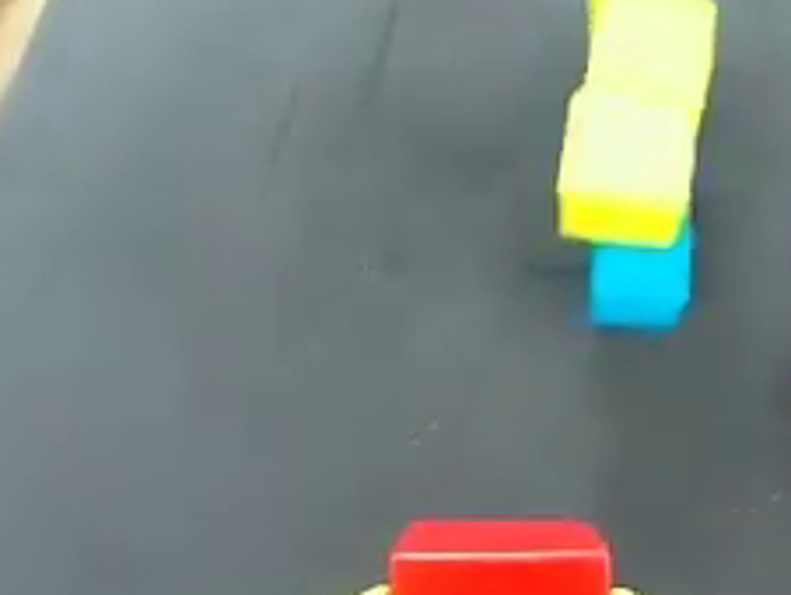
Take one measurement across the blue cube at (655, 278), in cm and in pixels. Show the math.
True size ≈ 3.1 cm
Edge pixels: (593, 278), (691, 278)
Size in the image = 691 - 593 = 98 px
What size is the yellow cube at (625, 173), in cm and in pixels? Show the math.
True size ≈ 3.6 cm
Edge pixels: (615, 242), (637, 104)
Size in the image = √((637 - 615)² + (242 - 104)²) = 140 px
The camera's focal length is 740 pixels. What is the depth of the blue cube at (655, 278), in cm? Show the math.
Distance = focal length × true size / size in the image = 740 × 3.1 / 98 = 23.4 cm
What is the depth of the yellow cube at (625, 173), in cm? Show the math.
Distance = focal length × true size / size in the image = 740 × 3.6 / 140 = 19.0 cm
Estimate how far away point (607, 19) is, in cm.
18.7
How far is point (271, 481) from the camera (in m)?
0.256
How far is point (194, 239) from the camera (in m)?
0.283
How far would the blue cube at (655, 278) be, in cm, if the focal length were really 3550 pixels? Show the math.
Distance = focal length × true size / size in the image = 3550 × 3.1 / 98 = 112.3 cm
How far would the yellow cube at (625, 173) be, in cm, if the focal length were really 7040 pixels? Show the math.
Distance = focal length × true size / size in the image = 7040 × 3.6 / 140 = 181.0 cm
